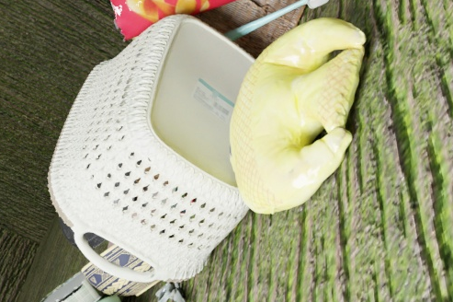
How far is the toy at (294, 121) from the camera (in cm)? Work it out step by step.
Opposite edges: (306, 22), (279, 212)
True span ≈ 15.1 cm
Span in pixels = √((306 - 279)² + (212 - 22)²) = 192 px
Focal length ≈ 840 px
Distance from the camera = focal length × true span / span in pixels = 840 × 15.1 / 192 = 66.1 cm
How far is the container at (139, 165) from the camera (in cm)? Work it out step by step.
Opposite edges: (174, 15), (174, 282)
True span ≈ 25.5 cm
Span in pixels = 282 - 15 = 267 px
Distance from the camera = focal length × true span / span in pixels = 840 × 25.5 / 267 = 80.2 cm
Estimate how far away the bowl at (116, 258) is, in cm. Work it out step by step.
Opposite edges: (89, 258), (143, 293)
True span ≈ 7.4 cm
Span in pixels = √((143 - 89)² + (293 - 258)²) = 64 px
Distance from the camera = focal length × true span / span in pixels = 840 × 7.4 / 64 = 97.1 cm
